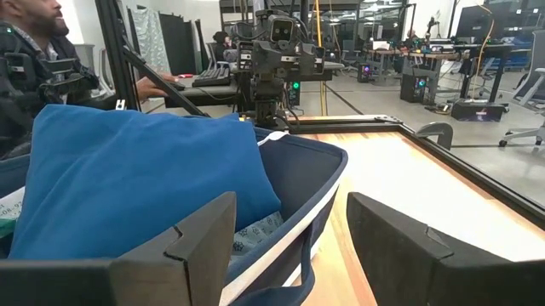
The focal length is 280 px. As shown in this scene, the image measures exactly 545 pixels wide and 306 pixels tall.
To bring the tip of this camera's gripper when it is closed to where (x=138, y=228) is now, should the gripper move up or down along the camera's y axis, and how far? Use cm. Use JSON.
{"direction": "down", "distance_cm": 2.5}

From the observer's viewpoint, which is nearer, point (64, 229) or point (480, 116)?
point (64, 229)

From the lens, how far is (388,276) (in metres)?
0.078

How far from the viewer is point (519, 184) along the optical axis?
222.3 cm

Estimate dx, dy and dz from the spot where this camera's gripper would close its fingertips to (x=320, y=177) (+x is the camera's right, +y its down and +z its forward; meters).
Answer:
(0.045, 0.007, 0.195)

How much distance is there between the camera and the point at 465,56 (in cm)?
399.5

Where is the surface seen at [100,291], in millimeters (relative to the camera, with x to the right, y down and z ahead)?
(-21, 17, 34)

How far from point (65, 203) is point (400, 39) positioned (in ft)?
19.960

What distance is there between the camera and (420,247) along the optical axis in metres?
0.064

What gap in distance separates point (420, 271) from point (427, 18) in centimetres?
609.5

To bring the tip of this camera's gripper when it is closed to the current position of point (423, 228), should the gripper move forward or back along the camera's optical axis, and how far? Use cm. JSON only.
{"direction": "back", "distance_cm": 3.6}

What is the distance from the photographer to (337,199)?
17.46 inches

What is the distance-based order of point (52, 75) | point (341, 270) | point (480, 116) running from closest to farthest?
point (341, 270)
point (52, 75)
point (480, 116)

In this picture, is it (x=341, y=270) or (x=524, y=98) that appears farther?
(x=524, y=98)

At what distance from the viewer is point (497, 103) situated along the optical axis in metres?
3.782

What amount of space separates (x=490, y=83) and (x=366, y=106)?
1.792 metres

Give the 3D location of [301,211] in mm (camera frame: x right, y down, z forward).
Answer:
(22, 41, 197)

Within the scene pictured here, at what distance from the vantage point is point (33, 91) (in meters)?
0.716

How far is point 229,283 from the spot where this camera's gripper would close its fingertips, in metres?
0.067

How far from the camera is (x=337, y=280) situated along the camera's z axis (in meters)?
0.291

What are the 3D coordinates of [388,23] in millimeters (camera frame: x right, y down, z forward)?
(2259, -2515, 5225)

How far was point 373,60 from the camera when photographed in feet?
18.419

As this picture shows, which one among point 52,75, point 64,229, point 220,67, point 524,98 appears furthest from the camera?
point 524,98

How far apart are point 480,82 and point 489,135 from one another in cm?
132.7

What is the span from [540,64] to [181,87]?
3346 mm

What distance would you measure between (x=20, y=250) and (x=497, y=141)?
12.980 ft
